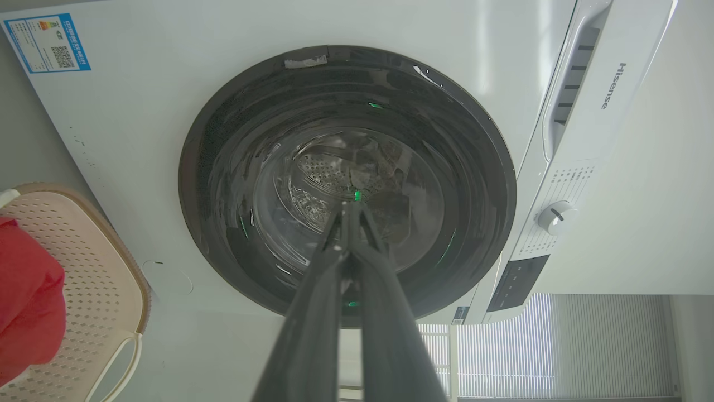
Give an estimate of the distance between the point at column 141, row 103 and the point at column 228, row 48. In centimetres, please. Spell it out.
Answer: sixteen centimetres
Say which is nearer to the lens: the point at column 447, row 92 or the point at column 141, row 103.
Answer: the point at column 447, row 92
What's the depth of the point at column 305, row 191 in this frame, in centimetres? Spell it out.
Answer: forty-nine centimetres
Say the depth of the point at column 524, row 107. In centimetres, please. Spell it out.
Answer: thirty-five centimetres
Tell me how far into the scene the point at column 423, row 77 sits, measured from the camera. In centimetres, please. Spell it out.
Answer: thirty-one centimetres
